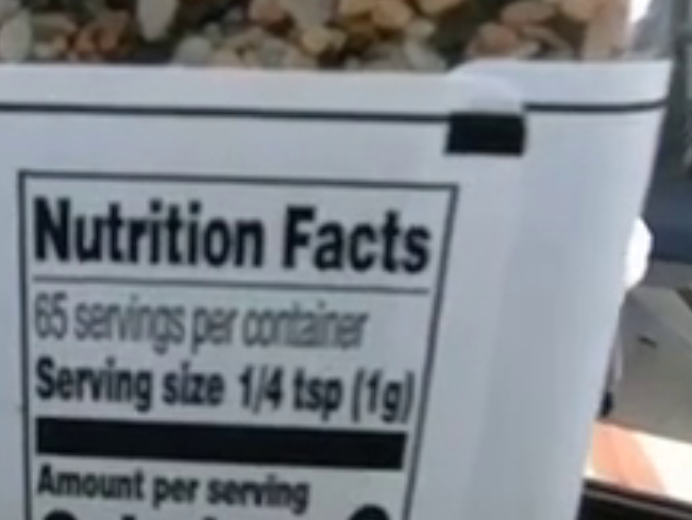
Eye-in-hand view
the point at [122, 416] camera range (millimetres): 62
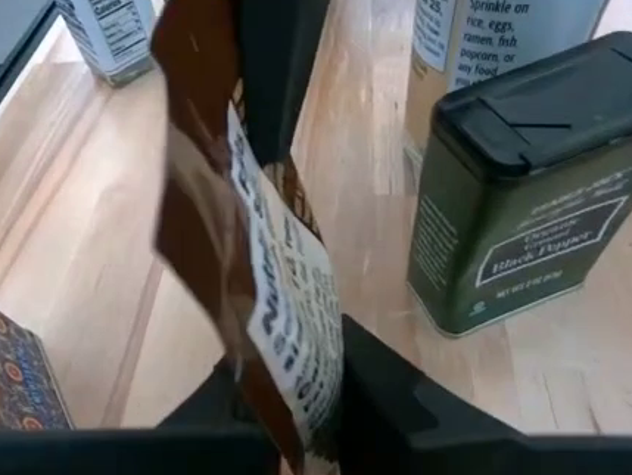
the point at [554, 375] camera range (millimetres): 162
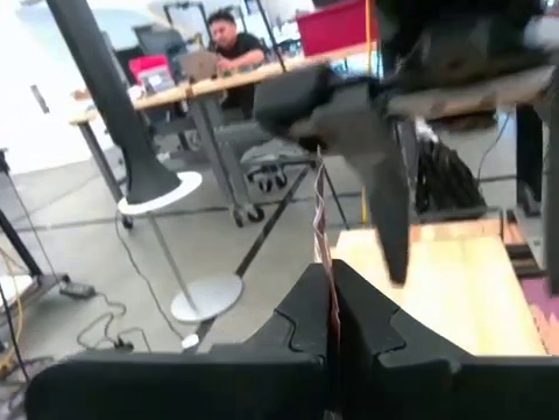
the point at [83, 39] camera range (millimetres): 1439
